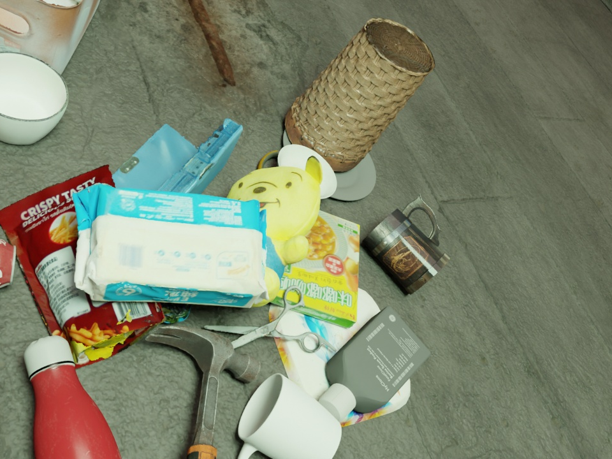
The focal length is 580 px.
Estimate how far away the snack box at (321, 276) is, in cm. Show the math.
Opposite edges: (344, 219), (312, 317)
Physical span ≈ 14.2 cm
Apparent span = √((344 − 312)² + (317 − 219)²) = 103 px
Distance = focal length × physical span / apparent span = 580 × 14.2 / 103 = 80.0 cm
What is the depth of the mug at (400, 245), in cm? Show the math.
Opposite edges: (377, 263), (434, 213)
Physical span ≈ 11.4 cm
Apparent span = √((434 − 377)² + (263 − 213)²) = 76 px
Distance = focal length × physical span / apparent span = 580 × 11.4 / 76 = 87.0 cm
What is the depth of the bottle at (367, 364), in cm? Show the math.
Opposite edges: (410, 328), (328, 410)
Physical span ≈ 14.4 cm
Apparent span = √((410 − 328)² + (410 − 328)²) = 116 px
Distance = focal length × physical span / apparent span = 580 × 14.4 / 116 = 72.0 cm
